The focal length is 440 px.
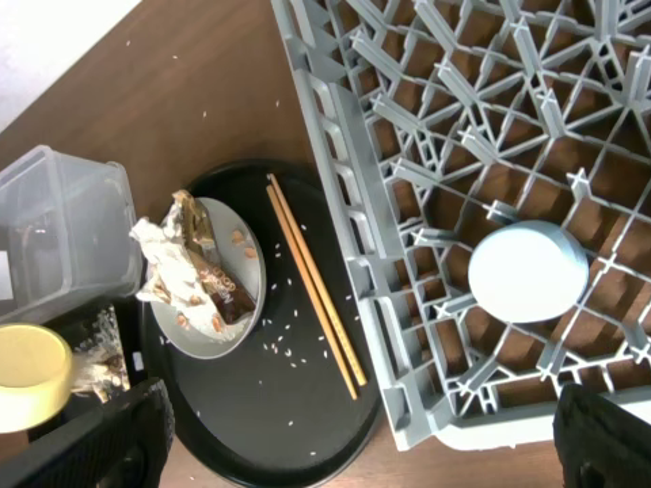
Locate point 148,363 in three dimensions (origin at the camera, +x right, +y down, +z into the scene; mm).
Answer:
(-228, 156, 590)

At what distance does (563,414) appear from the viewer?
0.088 m

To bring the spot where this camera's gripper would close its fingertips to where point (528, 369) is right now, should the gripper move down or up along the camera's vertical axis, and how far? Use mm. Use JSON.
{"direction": "down", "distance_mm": 67}

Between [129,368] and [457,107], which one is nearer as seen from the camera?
[457,107]

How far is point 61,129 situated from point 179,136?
27.9 cm

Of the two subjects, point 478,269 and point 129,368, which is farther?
point 129,368

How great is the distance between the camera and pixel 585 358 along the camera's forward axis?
32.1 cm

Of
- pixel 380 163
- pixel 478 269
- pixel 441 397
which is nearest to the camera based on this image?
pixel 478 269

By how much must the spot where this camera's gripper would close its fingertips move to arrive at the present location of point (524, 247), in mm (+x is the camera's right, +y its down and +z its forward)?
(110, -33, 157)

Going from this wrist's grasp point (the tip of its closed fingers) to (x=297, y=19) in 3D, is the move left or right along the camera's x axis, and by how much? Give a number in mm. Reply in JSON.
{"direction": "left", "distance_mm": 32}

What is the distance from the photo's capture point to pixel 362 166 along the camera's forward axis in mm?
386

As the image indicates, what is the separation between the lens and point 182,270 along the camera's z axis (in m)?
0.526

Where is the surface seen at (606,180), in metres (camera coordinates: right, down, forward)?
(0.211, -0.047, 0.312)

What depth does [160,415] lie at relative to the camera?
0.094m

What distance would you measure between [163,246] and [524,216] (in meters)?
0.397

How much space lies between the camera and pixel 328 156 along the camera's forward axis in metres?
0.341

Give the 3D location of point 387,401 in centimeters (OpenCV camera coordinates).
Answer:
(4.4, 11.2, 30.8)

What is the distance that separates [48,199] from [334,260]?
52.1cm

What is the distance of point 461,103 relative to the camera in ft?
1.183

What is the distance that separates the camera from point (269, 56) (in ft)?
1.654

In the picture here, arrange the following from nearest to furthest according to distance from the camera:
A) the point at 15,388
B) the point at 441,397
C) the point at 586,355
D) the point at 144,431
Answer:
the point at 144,431 < the point at 586,355 < the point at 441,397 < the point at 15,388

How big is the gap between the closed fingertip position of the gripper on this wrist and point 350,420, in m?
0.370

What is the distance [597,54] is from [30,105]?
853 millimetres

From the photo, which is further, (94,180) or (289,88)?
(94,180)

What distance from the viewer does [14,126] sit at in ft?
2.676

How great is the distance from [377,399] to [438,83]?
295mm

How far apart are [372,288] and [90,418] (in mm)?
273
